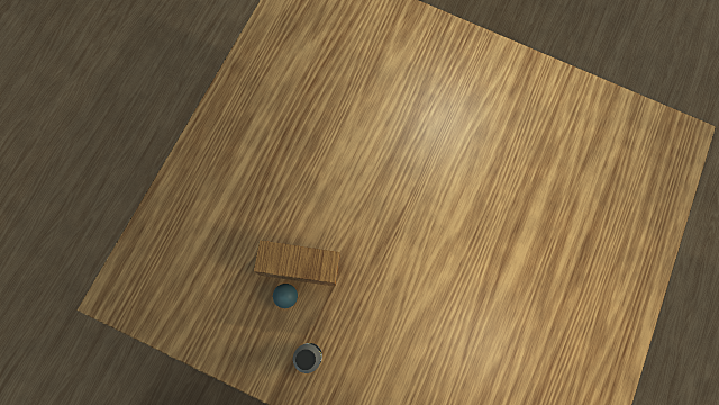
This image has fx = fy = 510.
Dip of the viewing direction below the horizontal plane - 76 deg
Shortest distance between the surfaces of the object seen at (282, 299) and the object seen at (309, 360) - 6.6 centimetres
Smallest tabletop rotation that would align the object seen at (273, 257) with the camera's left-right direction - 8 deg
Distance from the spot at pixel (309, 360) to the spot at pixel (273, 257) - 18.1 centimetres
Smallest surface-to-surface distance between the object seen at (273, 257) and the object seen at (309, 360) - 10.2 centimetres
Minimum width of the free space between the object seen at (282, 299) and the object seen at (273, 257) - 0.9 centimetres
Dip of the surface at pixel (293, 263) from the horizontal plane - 0 deg
